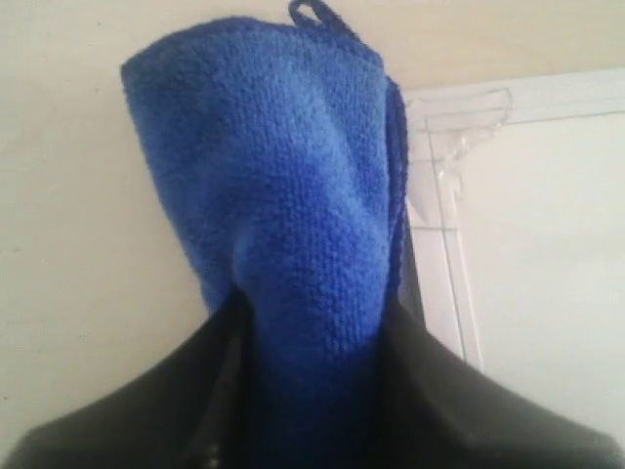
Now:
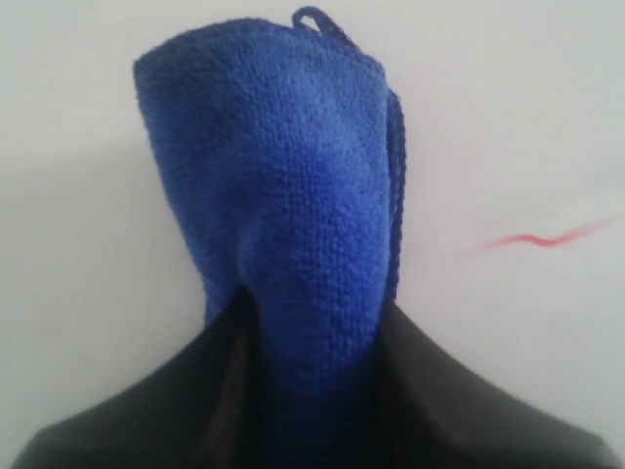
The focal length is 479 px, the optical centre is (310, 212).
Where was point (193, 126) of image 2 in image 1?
moved
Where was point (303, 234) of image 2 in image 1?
moved
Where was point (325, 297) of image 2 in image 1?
moved
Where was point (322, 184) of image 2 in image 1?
moved
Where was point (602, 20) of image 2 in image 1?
out of view
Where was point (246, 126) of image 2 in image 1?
moved
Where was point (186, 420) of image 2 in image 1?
on the gripper
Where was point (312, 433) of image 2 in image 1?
moved
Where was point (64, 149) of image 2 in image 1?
out of view
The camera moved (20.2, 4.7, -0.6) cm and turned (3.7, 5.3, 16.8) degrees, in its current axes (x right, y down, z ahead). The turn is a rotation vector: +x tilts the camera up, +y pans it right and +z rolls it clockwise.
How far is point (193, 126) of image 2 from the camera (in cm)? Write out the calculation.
In image 1: it moved, so can't triangulate
Depth ≈ 10.3 cm
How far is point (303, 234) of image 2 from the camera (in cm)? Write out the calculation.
In image 1: it moved, so can't triangulate
Depth ≈ 9.6 cm
